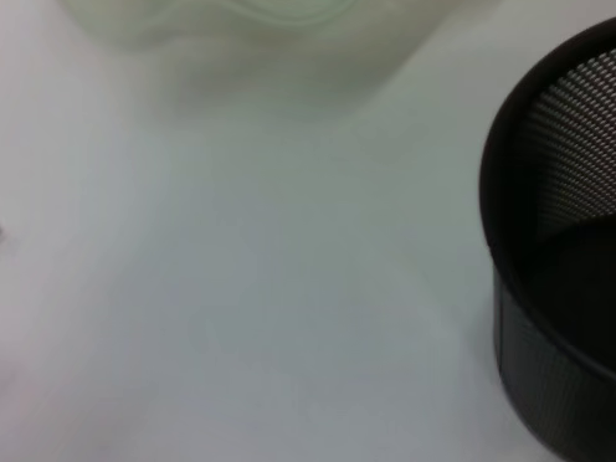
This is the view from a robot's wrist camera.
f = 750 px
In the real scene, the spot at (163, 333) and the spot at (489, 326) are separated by 107mm, point to point.
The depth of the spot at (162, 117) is 296mm.
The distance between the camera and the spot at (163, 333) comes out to 256mm.
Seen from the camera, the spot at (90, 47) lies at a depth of 320mm.
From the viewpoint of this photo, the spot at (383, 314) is 241mm away.
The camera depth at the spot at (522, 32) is 275mm.
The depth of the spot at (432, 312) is 238mm.
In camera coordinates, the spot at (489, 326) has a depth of 232mm.
